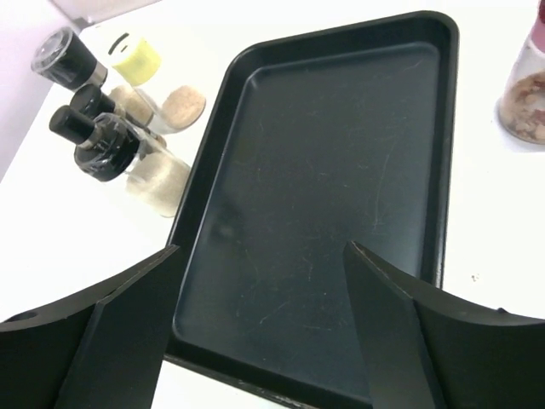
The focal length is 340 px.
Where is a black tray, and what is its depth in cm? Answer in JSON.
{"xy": [326, 145], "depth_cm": 31.8}
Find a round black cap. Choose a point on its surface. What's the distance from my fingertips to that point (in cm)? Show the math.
Where the fingertips would meet: pixel (262, 251), depth ≈ 14.9 cm
Round black cap: pixel (69, 123), depth ≈ 26.3 cm
Ahead = object depth − fingertip depth = 26.3 − 14.9 = 11.4 cm
Right of the fingertips ≈ -15.7 cm
Down from the fingertips ≈ -8.5 cm
Total distance = √(ahead² + right² + down²) = √(11.4² + (-15.7)² + (-8.5)²) = 21.2 cm
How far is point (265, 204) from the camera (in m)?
0.322
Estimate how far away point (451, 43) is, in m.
0.277
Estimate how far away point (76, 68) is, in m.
0.368
